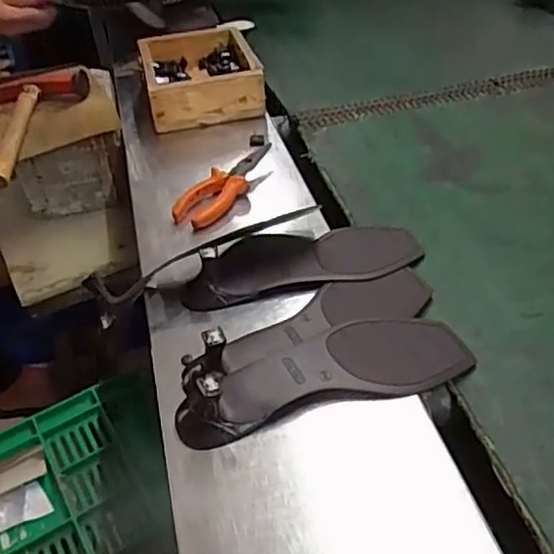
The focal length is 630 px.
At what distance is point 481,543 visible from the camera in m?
0.404

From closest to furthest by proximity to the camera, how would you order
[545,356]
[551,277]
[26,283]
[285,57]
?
[545,356], [551,277], [26,283], [285,57]

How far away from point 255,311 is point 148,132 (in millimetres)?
404

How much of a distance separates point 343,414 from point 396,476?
0.064 metres

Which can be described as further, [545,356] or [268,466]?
[545,356]

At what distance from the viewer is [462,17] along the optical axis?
1.337 m

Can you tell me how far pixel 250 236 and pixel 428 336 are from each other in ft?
0.718

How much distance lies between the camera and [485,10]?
1326 millimetres

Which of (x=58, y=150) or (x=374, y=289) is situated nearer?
(x=374, y=289)

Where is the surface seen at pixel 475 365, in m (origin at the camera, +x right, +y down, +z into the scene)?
(0.165, 0.074, 0.528)

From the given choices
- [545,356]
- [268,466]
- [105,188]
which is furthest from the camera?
[105,188]

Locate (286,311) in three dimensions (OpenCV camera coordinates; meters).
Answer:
(0.008, 0.031, 0.564)

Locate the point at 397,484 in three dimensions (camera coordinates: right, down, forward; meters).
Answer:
(0.083, 0.142, 0.434)

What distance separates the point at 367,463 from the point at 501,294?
24.1cm

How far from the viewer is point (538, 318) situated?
569mm

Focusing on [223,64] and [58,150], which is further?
[223,64]

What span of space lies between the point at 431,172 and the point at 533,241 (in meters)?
0.170

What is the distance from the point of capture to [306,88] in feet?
4.658

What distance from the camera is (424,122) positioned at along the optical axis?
86.3cm

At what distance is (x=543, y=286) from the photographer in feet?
1.951

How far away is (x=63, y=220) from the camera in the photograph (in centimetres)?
94.1

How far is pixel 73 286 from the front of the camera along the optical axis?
836 millimetres

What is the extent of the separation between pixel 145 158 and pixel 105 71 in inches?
7.28
